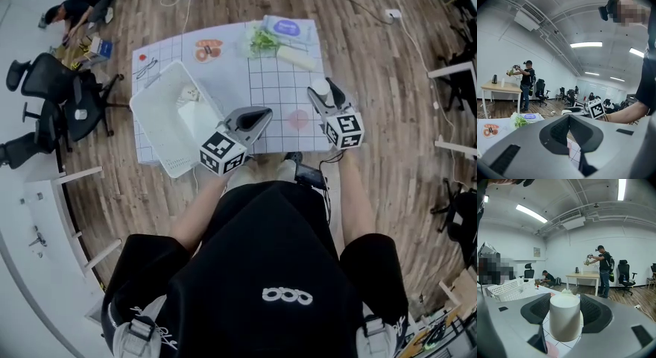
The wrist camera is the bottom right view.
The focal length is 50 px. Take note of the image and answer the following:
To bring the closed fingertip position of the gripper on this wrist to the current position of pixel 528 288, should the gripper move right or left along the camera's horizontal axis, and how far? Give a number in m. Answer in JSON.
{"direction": "left", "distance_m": 0.294}

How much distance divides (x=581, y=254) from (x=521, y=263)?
297.5 cm

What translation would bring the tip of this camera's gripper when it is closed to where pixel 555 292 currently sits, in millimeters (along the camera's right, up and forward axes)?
(-125, -240, 509)

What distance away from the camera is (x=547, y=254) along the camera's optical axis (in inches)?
131.76

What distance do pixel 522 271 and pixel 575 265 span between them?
2.700 meters

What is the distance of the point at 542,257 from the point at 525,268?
1327 millimetres

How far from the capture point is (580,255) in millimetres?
2369

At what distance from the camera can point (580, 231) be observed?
2255 mm

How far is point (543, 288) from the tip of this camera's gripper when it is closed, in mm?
734

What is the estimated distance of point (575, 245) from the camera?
2.459 meters

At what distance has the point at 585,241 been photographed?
7.264ft

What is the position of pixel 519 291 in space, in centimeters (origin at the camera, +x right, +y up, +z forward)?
(-30.9, -14.8, 25.9)

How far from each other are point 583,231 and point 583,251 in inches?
40.06

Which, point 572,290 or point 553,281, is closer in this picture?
point 572,290

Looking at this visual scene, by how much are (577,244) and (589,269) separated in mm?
1304

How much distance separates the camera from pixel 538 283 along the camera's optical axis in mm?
2688

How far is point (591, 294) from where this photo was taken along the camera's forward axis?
5.525ft

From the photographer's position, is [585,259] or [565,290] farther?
[585,259]

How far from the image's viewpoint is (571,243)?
2.539m

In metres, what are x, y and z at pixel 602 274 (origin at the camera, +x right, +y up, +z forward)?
(1.083, -0.181, 1.395)

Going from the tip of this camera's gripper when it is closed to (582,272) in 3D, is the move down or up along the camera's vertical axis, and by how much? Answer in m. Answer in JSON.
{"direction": "down", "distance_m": 0.082}

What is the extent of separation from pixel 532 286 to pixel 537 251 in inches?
122.09

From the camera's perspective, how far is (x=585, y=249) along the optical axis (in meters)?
2.252

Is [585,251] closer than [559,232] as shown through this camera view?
Yes

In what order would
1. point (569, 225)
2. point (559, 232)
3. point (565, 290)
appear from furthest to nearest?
point (559, 232)
point (569, 225)
point (565, 290)

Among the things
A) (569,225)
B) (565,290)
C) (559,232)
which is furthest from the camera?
(559,232)

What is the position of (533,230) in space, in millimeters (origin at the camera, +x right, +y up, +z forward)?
(-1856, 2113, 2284)
